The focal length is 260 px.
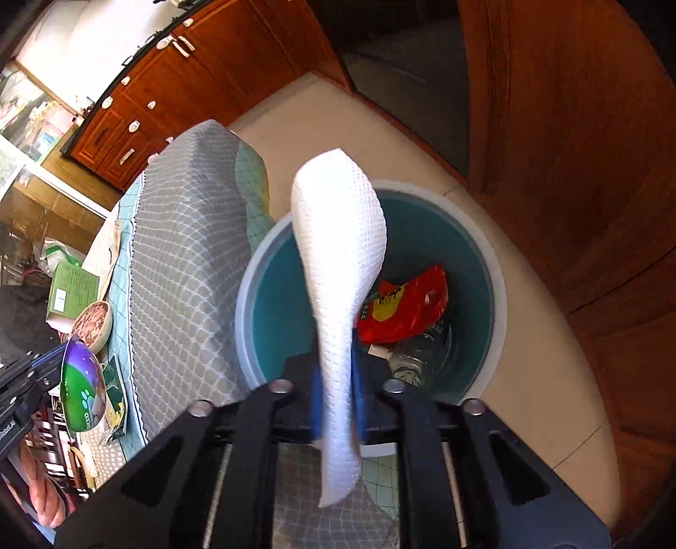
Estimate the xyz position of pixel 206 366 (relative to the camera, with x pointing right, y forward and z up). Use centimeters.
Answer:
(-9.1, 16.1, -6.7)

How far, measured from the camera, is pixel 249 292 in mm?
232

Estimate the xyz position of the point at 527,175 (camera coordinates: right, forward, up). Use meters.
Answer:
(0.298, 0.301, 0.150)

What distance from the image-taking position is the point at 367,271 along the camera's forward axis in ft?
0.387

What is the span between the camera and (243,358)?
201 mm

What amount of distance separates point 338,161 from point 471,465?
0.134 m

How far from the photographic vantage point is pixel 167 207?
263 mm

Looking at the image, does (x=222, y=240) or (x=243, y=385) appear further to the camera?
(x=222, y=240)

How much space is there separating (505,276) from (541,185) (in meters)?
0.278

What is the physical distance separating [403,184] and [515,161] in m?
0.264

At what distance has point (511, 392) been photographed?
42.4cm

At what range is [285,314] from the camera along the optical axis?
0.275 metres

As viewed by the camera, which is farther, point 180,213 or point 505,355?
point 505,355

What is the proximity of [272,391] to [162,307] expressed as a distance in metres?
0.195

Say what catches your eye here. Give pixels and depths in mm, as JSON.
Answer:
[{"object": "white paper towel", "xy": [342, 270], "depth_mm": 111}, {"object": "red wrapper", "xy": [406, 304], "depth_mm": 316}, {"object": "teal trash bin", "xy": [494, 287], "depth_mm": 159}]

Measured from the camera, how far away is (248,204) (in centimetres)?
37.8

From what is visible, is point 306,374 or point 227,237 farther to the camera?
point 227,237

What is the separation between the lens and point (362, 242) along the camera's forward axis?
0.387ft
